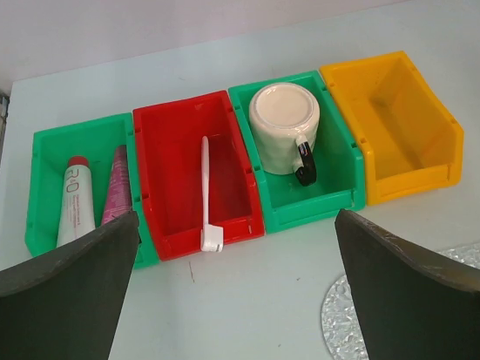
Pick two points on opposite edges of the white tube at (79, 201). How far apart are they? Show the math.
Actual span ≈ 3.5 cm
Endpoints: (62, 200), (92, 203)
Span in the image = √((92 − 62)² + (203 − 200)²) = 30 px
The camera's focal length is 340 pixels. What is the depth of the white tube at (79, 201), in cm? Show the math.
Distance = focal length × actual span ÷ span in the image = 340 × 3.5 ÷ 30 = 39.7 cm
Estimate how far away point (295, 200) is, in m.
0.438
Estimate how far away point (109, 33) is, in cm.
54.0
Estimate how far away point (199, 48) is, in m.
0.594
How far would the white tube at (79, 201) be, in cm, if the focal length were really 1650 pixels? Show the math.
Distance = focal length × actual span ÷ span in the image = 1650 × 3.5 ÷ 30 = 192.5 cm
